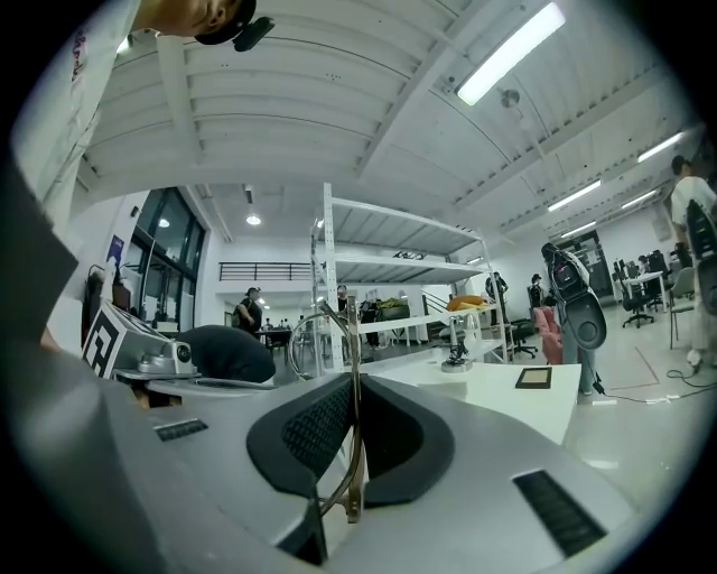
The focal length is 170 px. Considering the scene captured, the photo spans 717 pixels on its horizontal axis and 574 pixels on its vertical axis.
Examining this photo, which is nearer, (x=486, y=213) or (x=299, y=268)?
(x=486, y=213)

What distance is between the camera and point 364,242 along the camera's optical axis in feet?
5.705

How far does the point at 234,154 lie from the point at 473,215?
4138 mm

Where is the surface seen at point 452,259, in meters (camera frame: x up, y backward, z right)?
(0.401, -2.278, 1.368)

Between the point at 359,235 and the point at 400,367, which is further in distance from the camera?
the point at 359,235

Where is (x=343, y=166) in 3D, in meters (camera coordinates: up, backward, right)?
(1.517, -1.859, -0.194)

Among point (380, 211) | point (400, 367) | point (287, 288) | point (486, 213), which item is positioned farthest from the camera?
point (287, 288)

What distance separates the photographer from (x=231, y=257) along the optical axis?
18.632 feet

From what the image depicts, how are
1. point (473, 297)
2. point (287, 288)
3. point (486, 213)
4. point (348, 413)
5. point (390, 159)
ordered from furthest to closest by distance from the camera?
1. point (287, 288)
2. point (486, 213)
3. point (390, 159)
4. point (473, 297)
5. point (348, 413)

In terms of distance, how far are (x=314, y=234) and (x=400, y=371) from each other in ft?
4.353

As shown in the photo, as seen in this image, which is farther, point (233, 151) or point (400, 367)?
point (233, 151)

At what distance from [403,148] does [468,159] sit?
96.9 centimetres

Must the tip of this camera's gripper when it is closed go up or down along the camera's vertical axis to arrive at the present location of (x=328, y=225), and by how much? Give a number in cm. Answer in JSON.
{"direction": "up", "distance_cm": 42.4}

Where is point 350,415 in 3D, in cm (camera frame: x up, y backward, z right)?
(-8.5, -9.6, -0.6)

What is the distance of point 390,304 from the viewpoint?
1437mm

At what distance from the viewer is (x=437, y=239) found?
177.5 centimetres

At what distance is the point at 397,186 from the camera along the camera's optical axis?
227.0 centimetres

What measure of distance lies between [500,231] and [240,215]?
25.693 feet

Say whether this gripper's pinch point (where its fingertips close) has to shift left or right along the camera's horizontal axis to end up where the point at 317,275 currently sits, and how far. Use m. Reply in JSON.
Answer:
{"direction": "left", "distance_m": 0.354}

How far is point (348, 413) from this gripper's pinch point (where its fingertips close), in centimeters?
3.2

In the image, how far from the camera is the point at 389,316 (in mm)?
1390

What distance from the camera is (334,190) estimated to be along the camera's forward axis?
2.120 meters

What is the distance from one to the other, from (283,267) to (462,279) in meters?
6.047

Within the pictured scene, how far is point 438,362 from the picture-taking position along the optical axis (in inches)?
33.55

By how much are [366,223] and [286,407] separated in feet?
4.764

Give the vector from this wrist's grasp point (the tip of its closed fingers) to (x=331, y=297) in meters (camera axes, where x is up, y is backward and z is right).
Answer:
(-0.005, -0.779, -0.140)

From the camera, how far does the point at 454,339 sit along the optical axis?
2.340 feet
